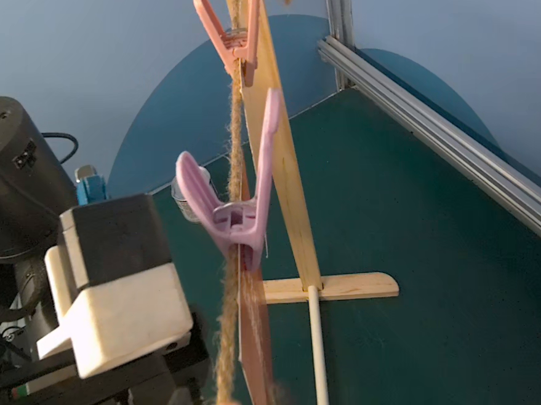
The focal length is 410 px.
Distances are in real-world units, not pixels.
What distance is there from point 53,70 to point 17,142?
517mm

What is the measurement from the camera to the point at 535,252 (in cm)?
58.7

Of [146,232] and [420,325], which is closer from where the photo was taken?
[146,232]

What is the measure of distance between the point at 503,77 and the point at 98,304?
586 millimetres

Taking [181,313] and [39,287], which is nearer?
[181,313]

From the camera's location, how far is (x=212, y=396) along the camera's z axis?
0.19 metres

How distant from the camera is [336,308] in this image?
1.940ft

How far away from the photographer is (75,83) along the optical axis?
25.30 inches

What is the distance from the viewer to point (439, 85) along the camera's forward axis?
0.67m

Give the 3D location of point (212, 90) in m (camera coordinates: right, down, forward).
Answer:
(-0.112, -0.199, 0.764)

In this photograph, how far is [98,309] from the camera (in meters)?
0.12

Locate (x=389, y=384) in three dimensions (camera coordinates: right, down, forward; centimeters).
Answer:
(13.9, 20.3, 52.8)

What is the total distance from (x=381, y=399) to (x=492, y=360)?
0.14 m

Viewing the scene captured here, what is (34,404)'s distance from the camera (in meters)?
0.15

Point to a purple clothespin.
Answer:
(234, 219)

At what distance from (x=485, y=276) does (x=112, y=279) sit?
56.5 cm

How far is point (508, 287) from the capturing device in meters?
0.57

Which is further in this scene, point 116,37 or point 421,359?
point 116,37
